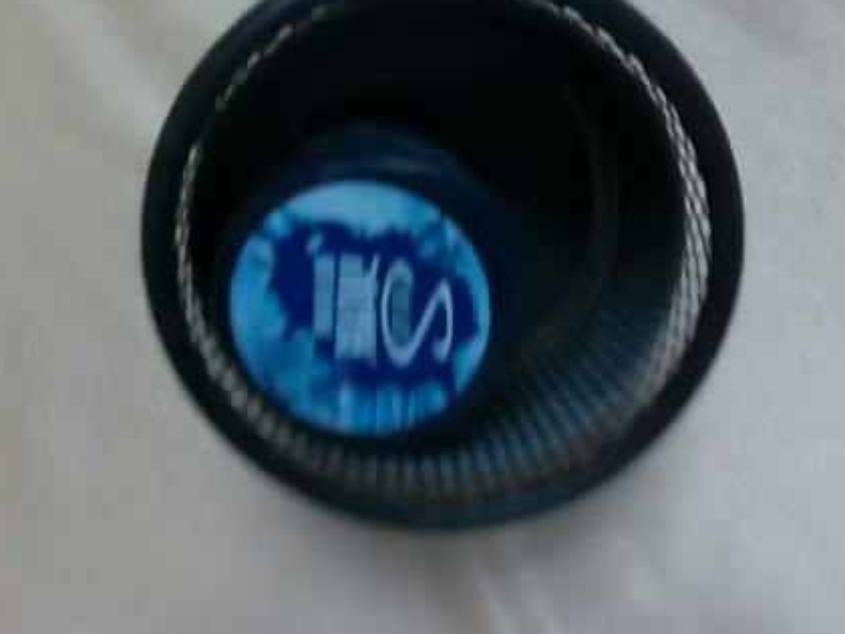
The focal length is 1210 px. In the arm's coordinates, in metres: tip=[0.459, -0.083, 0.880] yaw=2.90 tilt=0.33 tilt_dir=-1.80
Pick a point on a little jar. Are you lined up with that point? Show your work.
Little jar: pixel (357, 304)
Where the gripper would land: (402, 364)
Gap right in the picture: about -0.007 m
Gap up in the picture: about 0.009 m
Picture right, in the arm's axes = (cos(yaw), sin(yaw)) = (cos(2.90), sin(2.90)) = (-0.971, 0.239)
Picture up, in the arm's axes = (-sin(yaw), cos(yaw)) = (-0.239, -0.971)
Move = gap right * picture right + gap up * picture up = -0.007 * (-0.971, 0.239) + 0.009 * (-0.239, -0.971) = (0.005, -0.010) m
New position = tip + move = (0.459, -0.083) + (0.005, -0.010) = (0.464, -0.093) m
Length of the move = sqrt(0.005^2 + (-0.010)^2) = 0.011 m
Lined up (within 0.02 m)? 0.011 < 0.02, so yes
